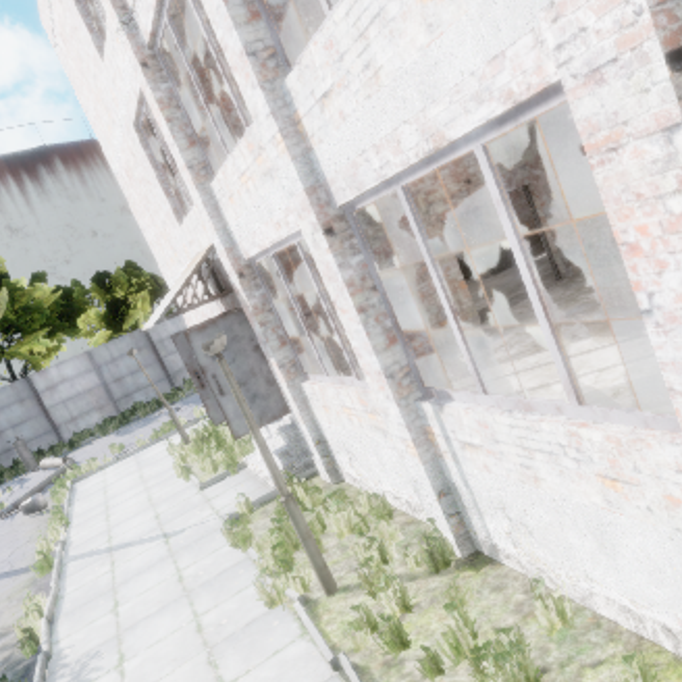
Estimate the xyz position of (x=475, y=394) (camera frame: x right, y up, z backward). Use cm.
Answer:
(127, -50, -613)

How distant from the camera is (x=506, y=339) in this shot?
36.4 ft

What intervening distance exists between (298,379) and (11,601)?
7.15 m

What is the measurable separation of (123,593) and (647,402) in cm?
873

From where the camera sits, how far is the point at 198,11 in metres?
8.34

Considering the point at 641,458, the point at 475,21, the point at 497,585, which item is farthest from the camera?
the point at 497,585

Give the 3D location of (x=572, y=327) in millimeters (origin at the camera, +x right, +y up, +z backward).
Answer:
(3634, 204, -10049)

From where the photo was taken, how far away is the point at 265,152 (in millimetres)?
7976

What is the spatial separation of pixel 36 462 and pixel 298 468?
20.8m

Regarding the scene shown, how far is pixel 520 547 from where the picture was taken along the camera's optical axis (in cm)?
638

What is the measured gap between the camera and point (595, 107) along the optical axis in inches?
120

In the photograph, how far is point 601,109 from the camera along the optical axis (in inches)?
119

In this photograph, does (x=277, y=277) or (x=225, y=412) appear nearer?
(x=277, y=277)

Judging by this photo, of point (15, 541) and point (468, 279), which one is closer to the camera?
point (15, 541)

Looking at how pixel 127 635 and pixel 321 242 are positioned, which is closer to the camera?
pixel 321 242

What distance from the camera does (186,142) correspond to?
1089 centimetres

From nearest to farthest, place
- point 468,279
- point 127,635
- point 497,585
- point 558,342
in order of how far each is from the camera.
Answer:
1. point 558,342
2. point 497,585
3. point 127,635
4. point 468,279

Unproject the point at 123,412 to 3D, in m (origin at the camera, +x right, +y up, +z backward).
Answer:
(-10.13, -3.44, -32.72)

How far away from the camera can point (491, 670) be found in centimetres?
489

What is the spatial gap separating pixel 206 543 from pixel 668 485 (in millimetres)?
9046

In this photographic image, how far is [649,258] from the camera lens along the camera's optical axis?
124 inches

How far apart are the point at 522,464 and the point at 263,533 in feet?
20.7

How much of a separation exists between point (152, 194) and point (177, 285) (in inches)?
158
